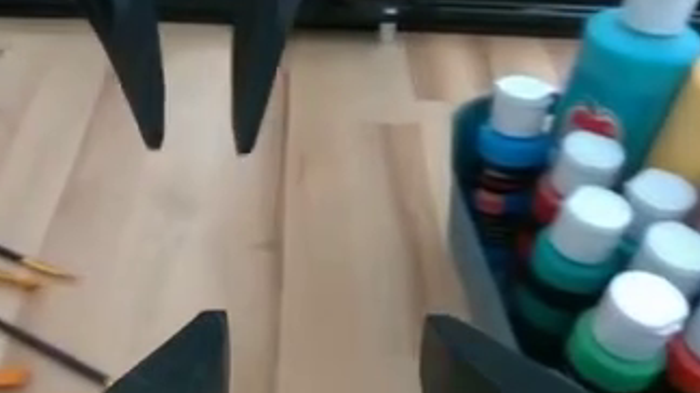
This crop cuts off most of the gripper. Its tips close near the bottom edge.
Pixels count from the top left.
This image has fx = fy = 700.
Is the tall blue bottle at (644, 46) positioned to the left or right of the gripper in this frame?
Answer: Right.
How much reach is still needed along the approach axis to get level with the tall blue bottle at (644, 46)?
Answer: 0.217 metres.
